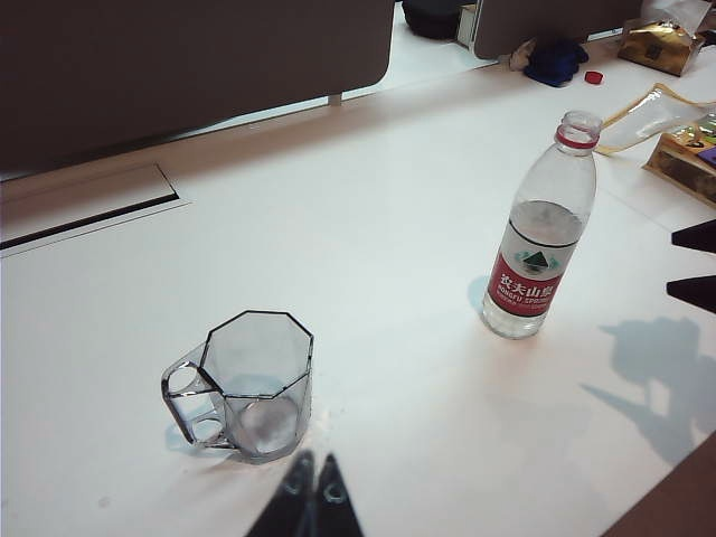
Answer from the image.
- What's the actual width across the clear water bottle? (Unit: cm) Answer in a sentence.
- The span of the clear water bottle from edge to edge is 6.1 cm.
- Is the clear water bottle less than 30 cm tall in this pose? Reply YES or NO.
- YES
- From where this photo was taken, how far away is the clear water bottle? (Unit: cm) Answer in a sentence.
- Along the camera's viewing axis, the clear water bottle is 40.9 cm out.
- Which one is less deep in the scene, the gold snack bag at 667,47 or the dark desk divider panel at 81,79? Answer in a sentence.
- The nearer to the camera, of the gold snack bag at 667,47 and the dark desk divider panel at 81,79, is the dark desk divider panel.
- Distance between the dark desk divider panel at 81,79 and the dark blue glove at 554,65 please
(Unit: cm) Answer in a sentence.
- The dark blue glove at 554,65 lies at a distance from the dark desk divider panel at 81,79 of about 81.7 cm.
